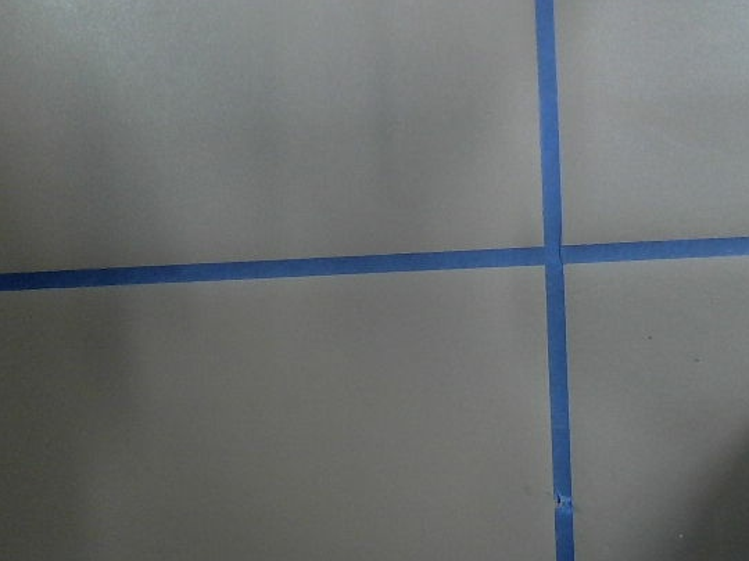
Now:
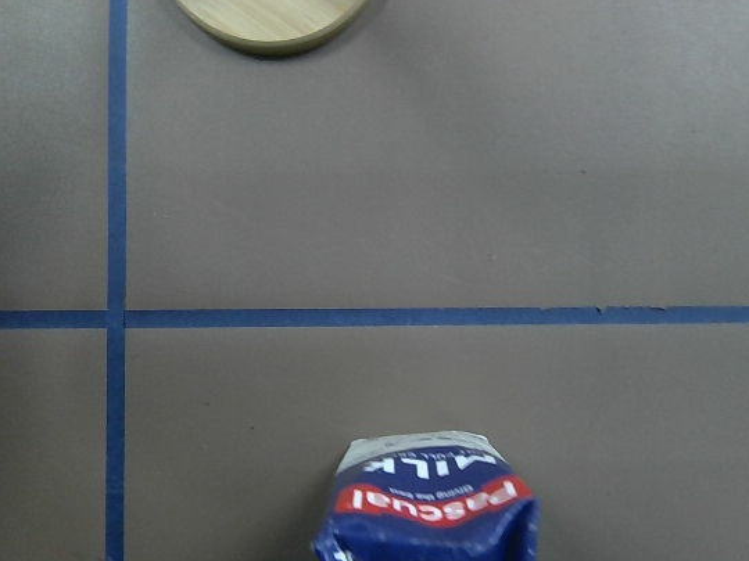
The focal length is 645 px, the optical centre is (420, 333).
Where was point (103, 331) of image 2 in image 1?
[541, 268]
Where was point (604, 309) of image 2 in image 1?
out of view
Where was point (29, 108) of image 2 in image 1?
[454, 41]
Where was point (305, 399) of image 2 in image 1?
out of view
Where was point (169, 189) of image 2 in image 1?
[603, 118]
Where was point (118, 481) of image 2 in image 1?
[563, 417]
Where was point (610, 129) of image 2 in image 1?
out of view
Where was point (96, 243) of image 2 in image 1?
[530, 178]
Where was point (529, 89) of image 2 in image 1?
out of view
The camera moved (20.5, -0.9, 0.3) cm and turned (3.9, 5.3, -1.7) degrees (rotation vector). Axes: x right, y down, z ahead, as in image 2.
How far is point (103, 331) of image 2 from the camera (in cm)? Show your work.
In image 1: (541, 268)
Lens distortion: small
Corrected for the turn = (541, 268) rotated by (-3.9, -5.3, 1.7) degrees = (481, 315)
Shift in x = 481 - 103 = 378 px
Pixels from centre = 481 - 420 = 61 px
Depth = (focal length * move right - pixels from centre * move ahead) / shift = (645 * 20.5 - 61 * 0.3) / 378 = (13222.5 - 18.3) / 378 = 13204.2 / 378 = 34.9 cm
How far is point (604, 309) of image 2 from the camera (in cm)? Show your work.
In image 1: out of view, so can't triangulate
Estimated depth ~ 36.0 cm
